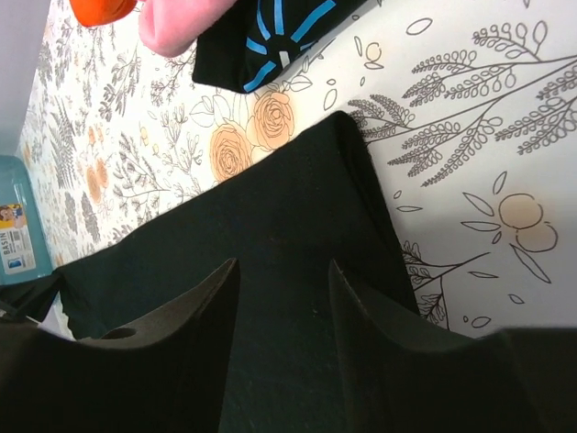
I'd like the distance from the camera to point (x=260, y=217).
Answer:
17.7 cm
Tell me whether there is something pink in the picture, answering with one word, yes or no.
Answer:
Yes
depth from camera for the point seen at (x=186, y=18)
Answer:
12.1 cm
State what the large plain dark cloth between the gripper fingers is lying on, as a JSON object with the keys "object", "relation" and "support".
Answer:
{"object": "dark cloth", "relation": "on", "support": "white surface with a botanical print"}
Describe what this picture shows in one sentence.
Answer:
Two dark gripper fingers are over a black cloth spread on a white surface printed with leaves and flowers, with pink, orange and black-and-blue items at the top and a light blue plastic container at the left edge.
